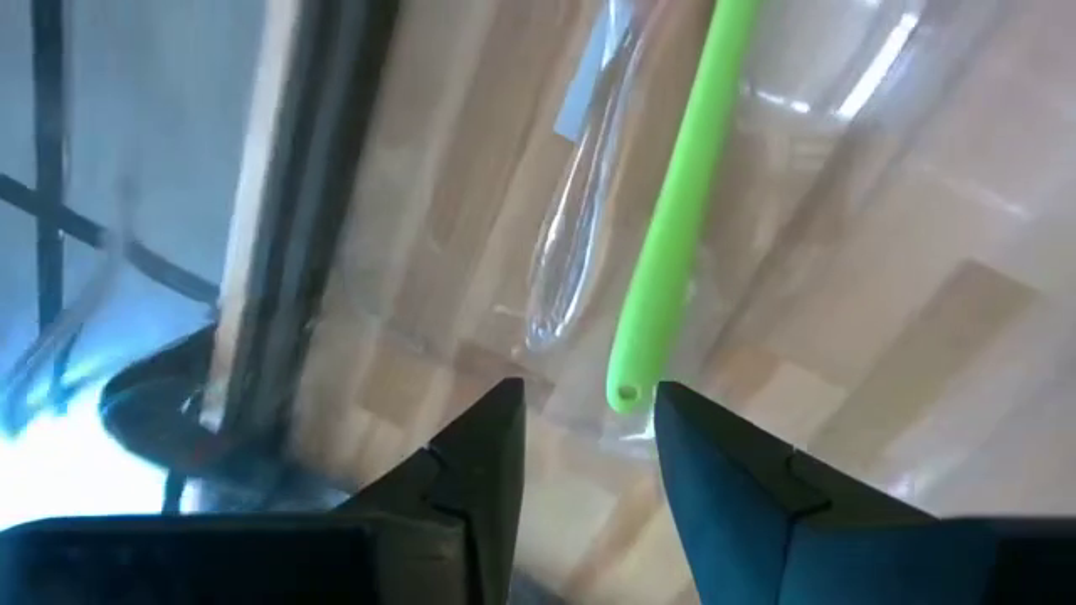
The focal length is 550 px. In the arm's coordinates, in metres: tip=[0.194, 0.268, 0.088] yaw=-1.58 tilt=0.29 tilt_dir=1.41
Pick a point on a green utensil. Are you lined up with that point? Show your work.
Green utensil: pixel (675, 236)
Where the gripper would land: (642, 294)
Gap right in the picture ≈ 0.009 m
Gap up in the picture ≈ 0.020 m
Picture right, in the arm's axes = (cos(yaw), sin(yaw)) = (cos(-1.58), sin(-1.58)) = (-0.009, -1.000)
Picture up, in the arm's axes = (-sin(yaw), cos(yaw)) = (1.000, -0.009)
Move = gap right × picture right + gap up × picture up = 0.009 × (-0.009, -1.000) + 0.020 × (1.000, -0.009) = (0.020, -0.009) m
Target = tip + move = (0.194, 0.268) + (0.020, -0.009) = (0.214, 0.259) m
Length of the move = √(0.020² + (-0.009)²) = 0.022 m
Lined up (within 0.02 m)? 0.022 ≥ 0.02, so no
